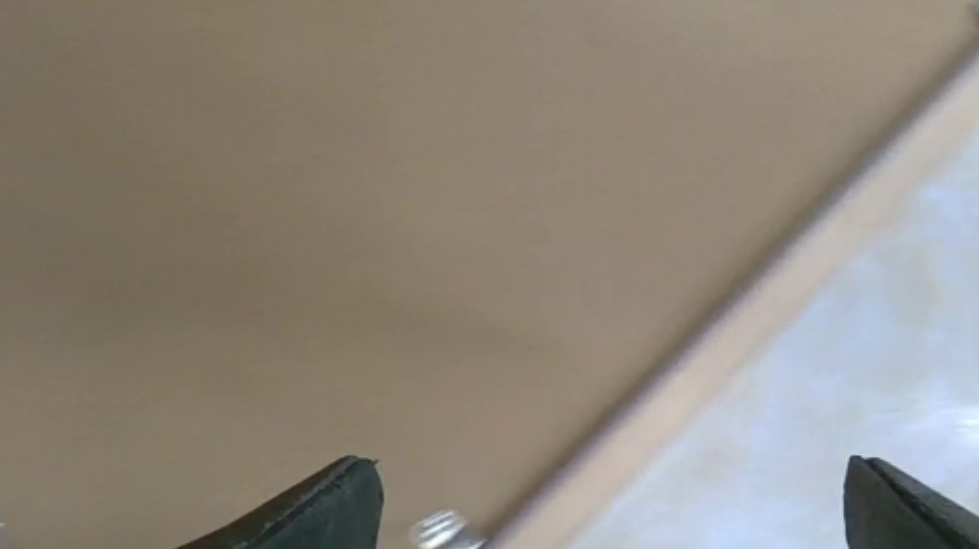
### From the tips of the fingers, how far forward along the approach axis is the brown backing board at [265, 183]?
around 3.9 inches

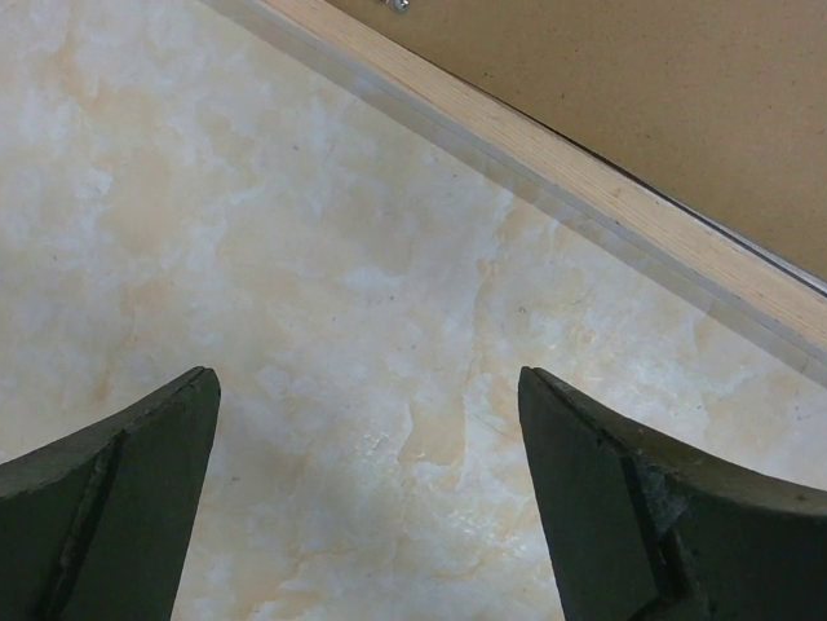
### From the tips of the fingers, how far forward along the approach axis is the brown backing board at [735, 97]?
around 4.8 inches

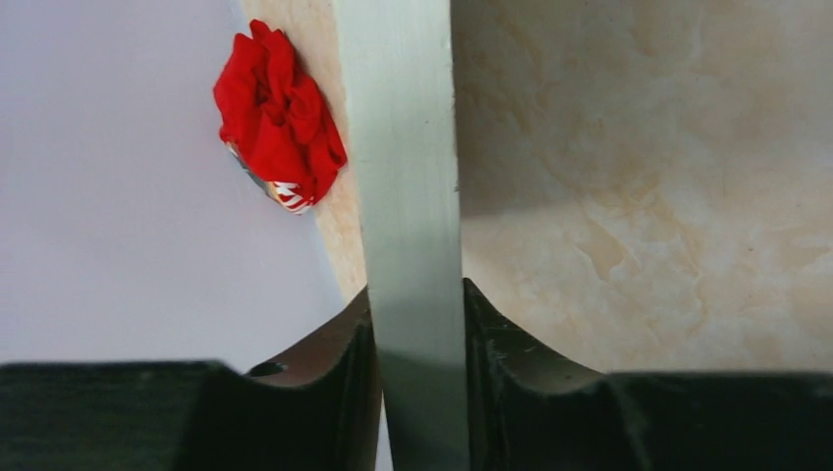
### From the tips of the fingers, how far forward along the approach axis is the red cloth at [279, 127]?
around 13.0 inches

